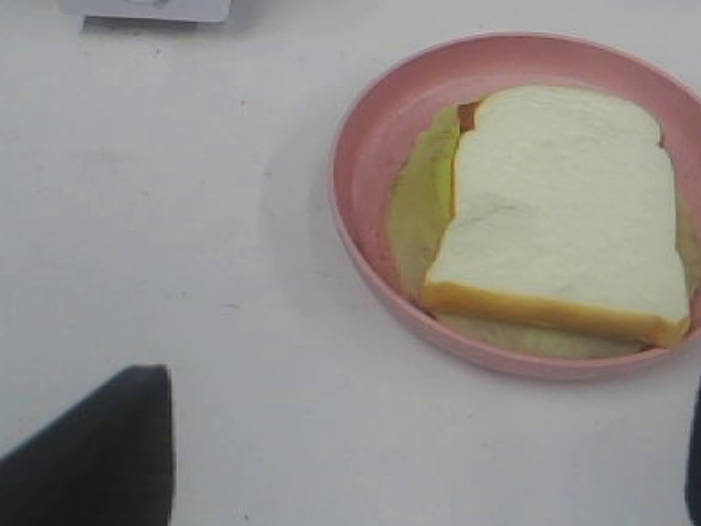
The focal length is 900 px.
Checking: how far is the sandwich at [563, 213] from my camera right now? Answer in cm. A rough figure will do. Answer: ~39 cm.
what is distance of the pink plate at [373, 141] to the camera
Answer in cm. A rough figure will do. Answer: ~46 cm.
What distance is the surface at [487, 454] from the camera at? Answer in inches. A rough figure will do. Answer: ~15 in.
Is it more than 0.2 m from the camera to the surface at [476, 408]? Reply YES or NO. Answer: YES.
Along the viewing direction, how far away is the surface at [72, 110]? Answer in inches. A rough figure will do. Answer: ~20 in.
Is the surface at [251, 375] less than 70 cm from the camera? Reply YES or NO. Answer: YES.
